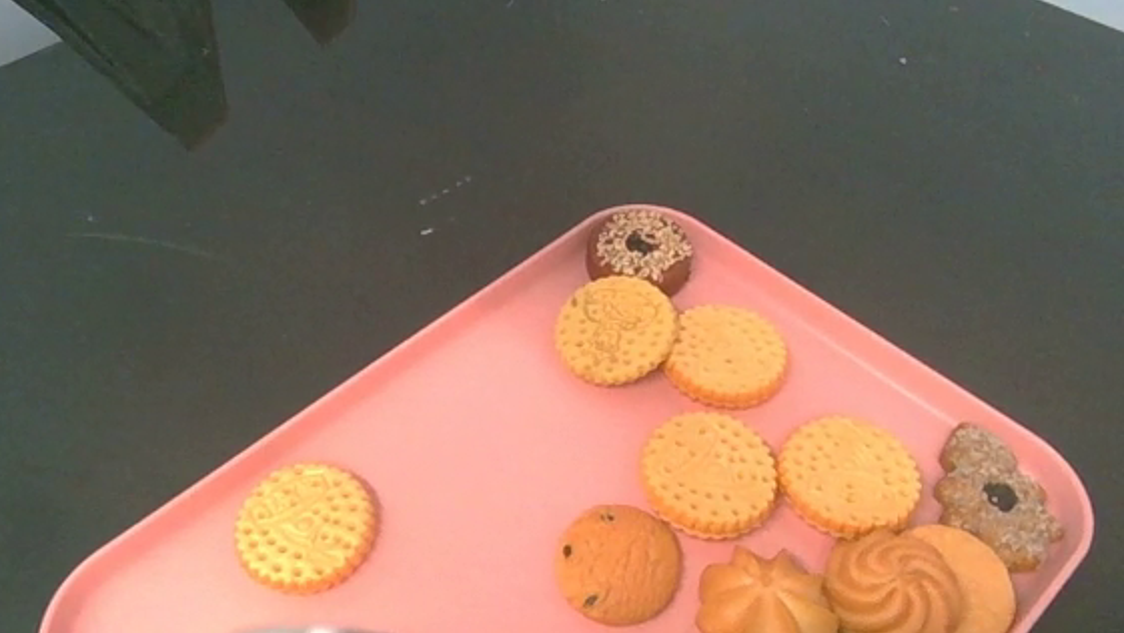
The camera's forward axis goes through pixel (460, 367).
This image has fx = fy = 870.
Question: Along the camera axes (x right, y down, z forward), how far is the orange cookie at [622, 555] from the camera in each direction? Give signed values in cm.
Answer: (5.3, 6.2, 28.6)

